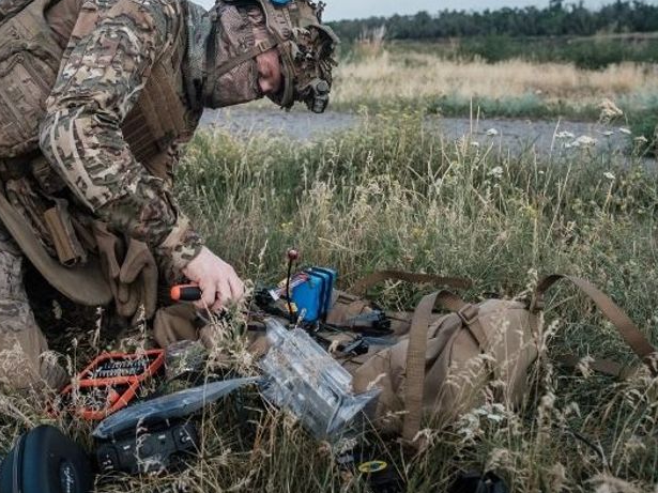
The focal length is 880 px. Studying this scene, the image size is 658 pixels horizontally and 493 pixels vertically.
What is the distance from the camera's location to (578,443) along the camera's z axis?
296cm

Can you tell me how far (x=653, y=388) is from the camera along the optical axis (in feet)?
10.1

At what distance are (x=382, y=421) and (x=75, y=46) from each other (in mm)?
1808

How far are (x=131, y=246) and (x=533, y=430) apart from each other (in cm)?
192

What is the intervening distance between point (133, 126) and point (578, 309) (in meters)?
2.10

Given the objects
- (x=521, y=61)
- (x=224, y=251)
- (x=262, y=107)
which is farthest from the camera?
(x=521, y=61)

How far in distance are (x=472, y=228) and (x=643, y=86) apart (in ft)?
51.1

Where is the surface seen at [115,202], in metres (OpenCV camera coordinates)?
(-0.79, -0.16, 3.21)

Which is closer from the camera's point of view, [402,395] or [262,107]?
[402,395]

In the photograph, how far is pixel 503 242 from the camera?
4.65m

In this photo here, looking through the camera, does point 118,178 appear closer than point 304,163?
Yes

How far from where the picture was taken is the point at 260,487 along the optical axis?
275 centimetres

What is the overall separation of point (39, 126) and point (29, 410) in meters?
1.17

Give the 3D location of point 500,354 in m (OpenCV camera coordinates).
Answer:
(0.56, 0.35, 3.05)

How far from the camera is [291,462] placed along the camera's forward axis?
2774 mm

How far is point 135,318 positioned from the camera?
3879 millimetres

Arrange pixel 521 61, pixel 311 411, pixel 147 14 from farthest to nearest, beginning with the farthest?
pixel 521 61 > pixel 147 14 > pixel 311 411

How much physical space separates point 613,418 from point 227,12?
2.14 metres

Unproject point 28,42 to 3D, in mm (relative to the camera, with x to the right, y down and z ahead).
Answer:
(-1226, -837, 3467)

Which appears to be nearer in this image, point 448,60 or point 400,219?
point 400,219

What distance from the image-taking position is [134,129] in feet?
12.4

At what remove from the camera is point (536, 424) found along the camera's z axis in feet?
9.82

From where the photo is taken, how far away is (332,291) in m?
3.79
